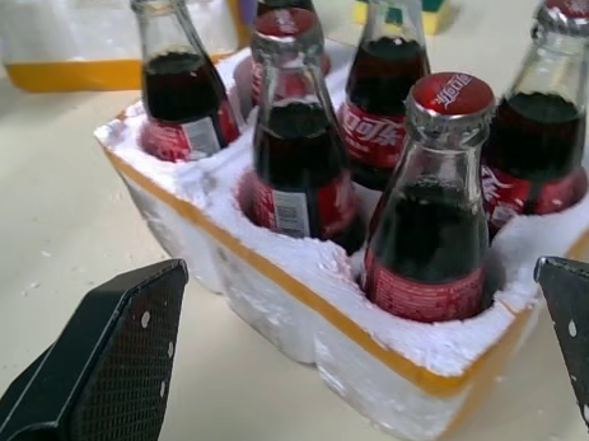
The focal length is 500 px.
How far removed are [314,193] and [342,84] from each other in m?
0.103

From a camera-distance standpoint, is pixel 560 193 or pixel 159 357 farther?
pixel 560 193

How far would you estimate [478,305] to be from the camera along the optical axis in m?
0.206

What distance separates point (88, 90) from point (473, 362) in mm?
506

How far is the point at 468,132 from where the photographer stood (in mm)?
156

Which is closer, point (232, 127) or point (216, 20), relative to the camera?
point (232, 127)

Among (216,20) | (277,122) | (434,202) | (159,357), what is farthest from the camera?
(216,20)

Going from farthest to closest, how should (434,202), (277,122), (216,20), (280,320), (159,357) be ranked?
(216,20) → (280,320) → (277,122) → (434,202) → (159,357)

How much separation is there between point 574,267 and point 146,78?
0.790 ft

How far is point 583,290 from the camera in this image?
0.087 metres

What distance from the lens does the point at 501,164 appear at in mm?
227

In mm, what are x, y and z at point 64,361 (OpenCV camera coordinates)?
(-30, 18, 63)

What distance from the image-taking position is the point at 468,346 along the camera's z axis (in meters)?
0.183

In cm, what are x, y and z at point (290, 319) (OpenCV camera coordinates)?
(-0.2, 5.0, 25.2)

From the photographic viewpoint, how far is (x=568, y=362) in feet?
0.300

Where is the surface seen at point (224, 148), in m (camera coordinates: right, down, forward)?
(-0.040, -0.041, 0.288)

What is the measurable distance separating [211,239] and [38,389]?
19.5 cm

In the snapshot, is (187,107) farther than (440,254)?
Yes

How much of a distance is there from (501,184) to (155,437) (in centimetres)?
19.8

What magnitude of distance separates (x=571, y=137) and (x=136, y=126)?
0.737ft

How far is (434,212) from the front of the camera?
0.567ft

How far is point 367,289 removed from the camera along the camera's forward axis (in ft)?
0.692

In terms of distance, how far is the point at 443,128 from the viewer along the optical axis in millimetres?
156
